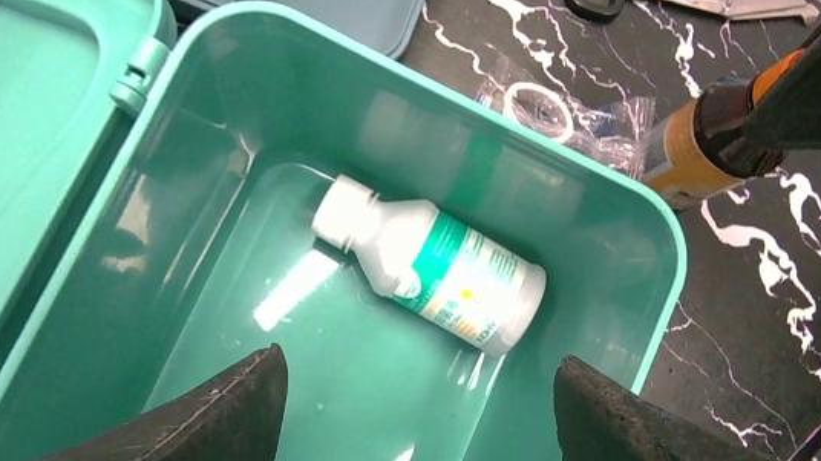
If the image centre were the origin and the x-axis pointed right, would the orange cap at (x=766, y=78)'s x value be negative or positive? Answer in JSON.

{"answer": "positive"}

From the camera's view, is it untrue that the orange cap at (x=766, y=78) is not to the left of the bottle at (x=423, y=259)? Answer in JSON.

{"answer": "no"}

